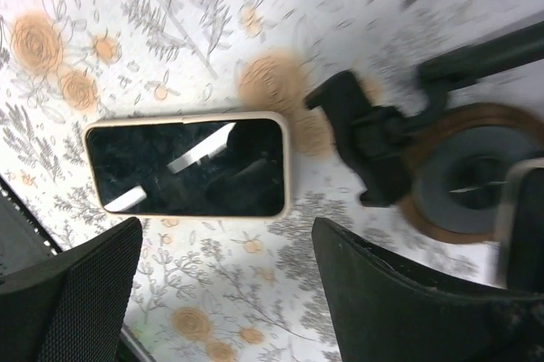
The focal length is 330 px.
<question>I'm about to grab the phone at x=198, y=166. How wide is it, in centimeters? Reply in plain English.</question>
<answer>In reality, the phone at x=198, y=166 is 7.4 cm wide.</answer>
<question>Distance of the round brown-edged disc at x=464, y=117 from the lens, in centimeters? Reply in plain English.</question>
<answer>The estimated depth of the round brown-edged disc at x=464, y=117 from the camera is 19.4 cm.</answer>
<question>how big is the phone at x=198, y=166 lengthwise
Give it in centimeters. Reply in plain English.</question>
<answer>Measured along its longest side, the phone at x=198, y=166 is about 14.8 cm.</answer>
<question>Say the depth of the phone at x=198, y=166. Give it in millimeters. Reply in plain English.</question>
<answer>The z-distance from the camera to the phone at x=198, y=166 is 230 mm.</answer>
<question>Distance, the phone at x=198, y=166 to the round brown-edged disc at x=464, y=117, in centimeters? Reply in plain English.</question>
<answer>The phone at x=198, y=166 and the round brown-edged disc at x=464, y=117 sit about 16.8 cm from each other.</answer>
